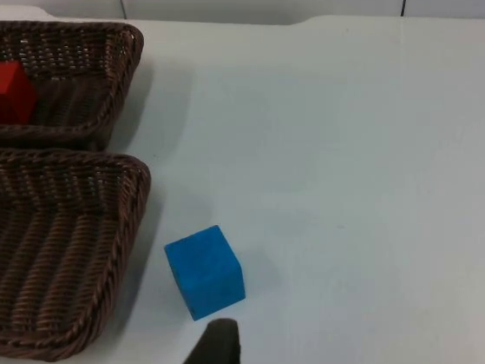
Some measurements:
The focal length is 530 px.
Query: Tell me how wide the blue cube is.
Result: 5.1 centimetres.
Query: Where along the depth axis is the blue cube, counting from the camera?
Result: 41.6 centimetres.
